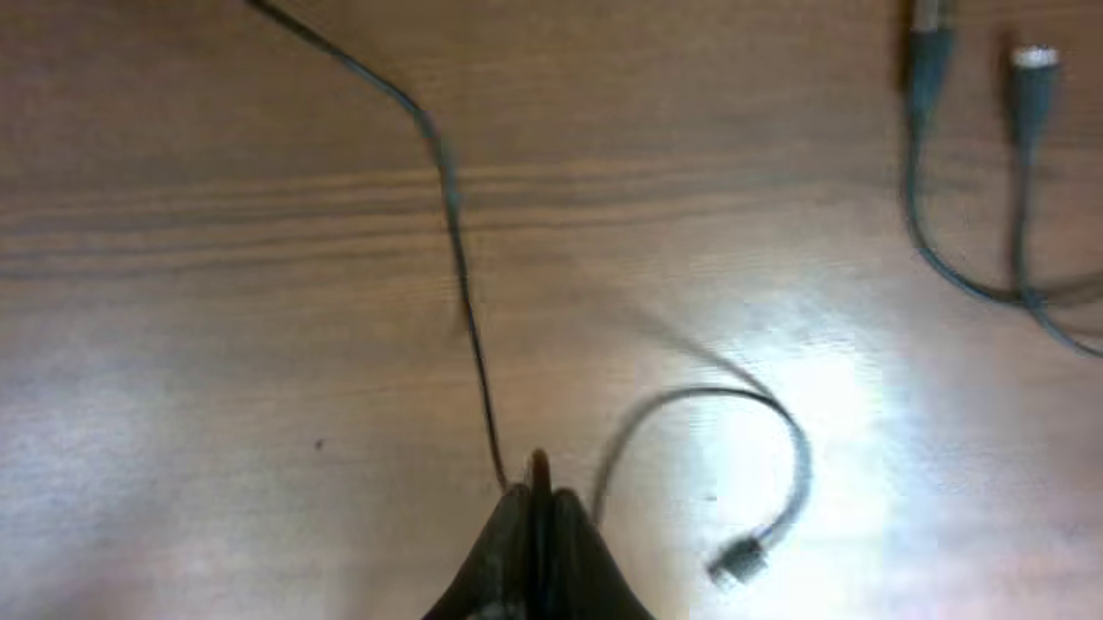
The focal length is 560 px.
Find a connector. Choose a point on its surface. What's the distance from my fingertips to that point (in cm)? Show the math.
Where the fingertips would meet: pixel (545, 513), depth ≈ 9.5 cm
Connector: pixel (1036, 61), depth ≈ 22.2 cm
Forward = object depth - fingertip depth = 22.2 - 9.5 = 12.7 cm
Right of the fingertips ≈ 19.6 cm
Down from the fingertips ≈ -13.4 cm
Straight-line distance = √(forward² + right² + down²) = √(12.7² + 19.6² + (-13.4)²) = 26.9 cm
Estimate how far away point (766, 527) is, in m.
0.308
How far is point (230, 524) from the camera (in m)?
0.300
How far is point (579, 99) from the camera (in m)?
0.228
